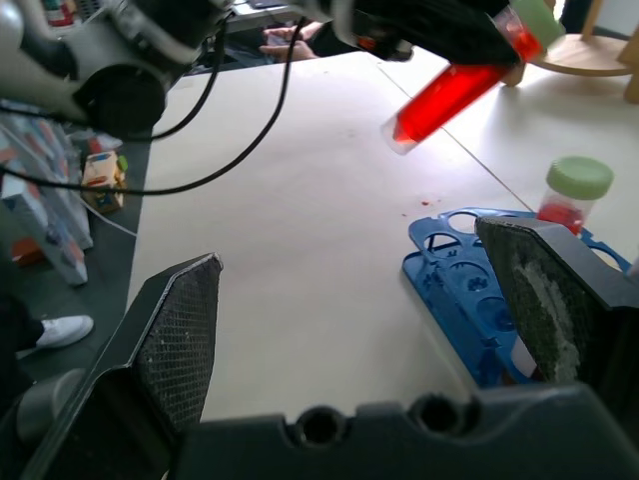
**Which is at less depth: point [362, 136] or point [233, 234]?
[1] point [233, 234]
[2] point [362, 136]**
1

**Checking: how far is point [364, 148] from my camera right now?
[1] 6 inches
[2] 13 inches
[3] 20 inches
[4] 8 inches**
3

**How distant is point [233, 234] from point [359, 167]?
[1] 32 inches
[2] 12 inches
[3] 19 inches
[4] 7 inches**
4

